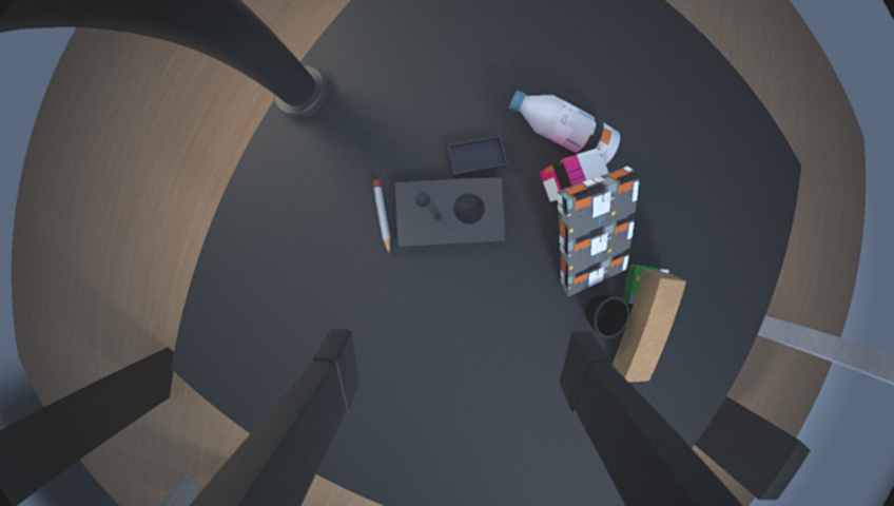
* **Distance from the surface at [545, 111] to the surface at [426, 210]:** 21.6 cm
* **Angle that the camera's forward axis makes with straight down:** 4°
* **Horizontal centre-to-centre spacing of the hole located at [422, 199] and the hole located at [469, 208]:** 6.5 cm
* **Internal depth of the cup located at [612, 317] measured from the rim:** 4.4 cm
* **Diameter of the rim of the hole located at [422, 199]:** 2.1 cm
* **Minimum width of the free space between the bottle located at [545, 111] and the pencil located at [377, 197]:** 21.4 cm
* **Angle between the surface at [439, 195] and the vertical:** 90°
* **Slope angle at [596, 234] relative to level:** 36°
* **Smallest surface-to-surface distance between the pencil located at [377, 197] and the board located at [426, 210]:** 1.2 cm
